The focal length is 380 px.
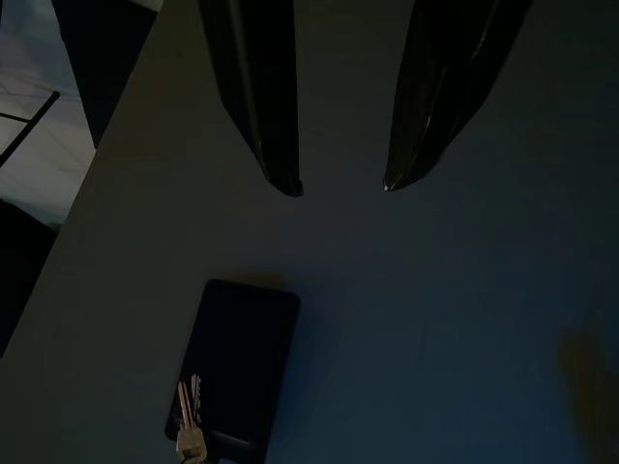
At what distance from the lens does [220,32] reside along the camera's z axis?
62mm

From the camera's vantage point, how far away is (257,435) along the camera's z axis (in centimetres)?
20.4

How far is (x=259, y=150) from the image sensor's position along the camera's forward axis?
82mm

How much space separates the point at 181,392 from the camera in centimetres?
21.3

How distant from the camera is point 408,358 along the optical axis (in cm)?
23.1

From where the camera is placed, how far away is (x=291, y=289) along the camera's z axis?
0.257 meters

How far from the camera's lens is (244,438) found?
20.2cm

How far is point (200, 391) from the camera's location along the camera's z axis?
0.212 m
